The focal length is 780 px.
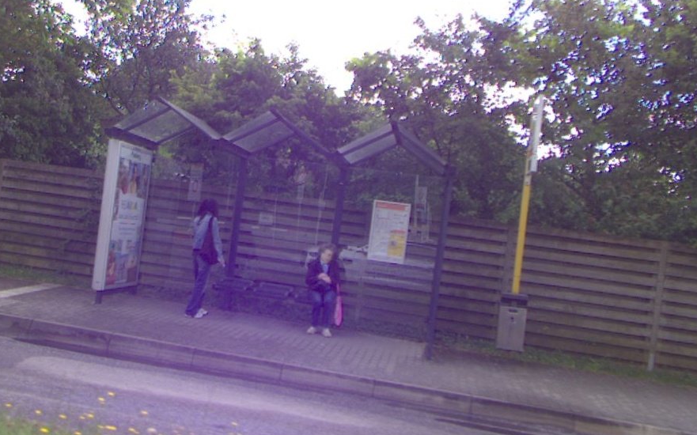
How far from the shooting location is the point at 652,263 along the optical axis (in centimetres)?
1164

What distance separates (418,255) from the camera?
466 inches

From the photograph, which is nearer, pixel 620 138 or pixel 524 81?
pixel 620 138

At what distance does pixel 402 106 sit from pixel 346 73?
1412mm

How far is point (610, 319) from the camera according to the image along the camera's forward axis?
38.3 ft

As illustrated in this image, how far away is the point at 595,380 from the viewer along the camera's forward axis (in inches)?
399

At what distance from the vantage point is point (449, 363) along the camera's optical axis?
9824 mm

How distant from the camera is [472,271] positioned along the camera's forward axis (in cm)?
1185

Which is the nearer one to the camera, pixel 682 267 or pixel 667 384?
pixel 667 384

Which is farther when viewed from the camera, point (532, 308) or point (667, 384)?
point (532, 308)

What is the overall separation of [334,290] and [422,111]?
11.3 feet

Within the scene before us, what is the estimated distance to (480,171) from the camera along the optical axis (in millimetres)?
12250

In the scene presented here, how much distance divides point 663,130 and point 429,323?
19.6 ft

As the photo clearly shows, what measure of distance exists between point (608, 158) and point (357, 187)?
5661mm

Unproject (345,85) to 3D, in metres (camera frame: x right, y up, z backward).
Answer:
(-0.08, 2.11, -13.08)

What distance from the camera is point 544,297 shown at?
1178 cm

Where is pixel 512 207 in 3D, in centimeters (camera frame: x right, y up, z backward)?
(230, 14, -1144)

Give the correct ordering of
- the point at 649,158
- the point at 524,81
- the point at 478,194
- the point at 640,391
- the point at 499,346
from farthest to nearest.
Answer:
the point at 649,158, the point at 524,81, the point at 478,194, the point at 499,346, the point at 640,391

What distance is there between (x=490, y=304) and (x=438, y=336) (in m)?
0.87

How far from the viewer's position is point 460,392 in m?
8.19

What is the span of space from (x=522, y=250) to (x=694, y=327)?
2792 millimetres

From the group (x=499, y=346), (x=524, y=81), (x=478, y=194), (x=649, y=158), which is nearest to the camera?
(x=499, y=346)

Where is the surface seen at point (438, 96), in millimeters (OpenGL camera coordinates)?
(1275, 1695, -11581)
